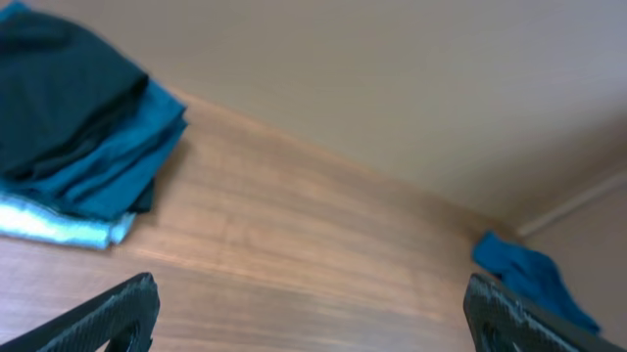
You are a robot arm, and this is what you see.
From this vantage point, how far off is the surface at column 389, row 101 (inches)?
26.8
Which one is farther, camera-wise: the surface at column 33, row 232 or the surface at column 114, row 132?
surface at column 114, row 132
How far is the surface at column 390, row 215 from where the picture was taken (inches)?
27.7
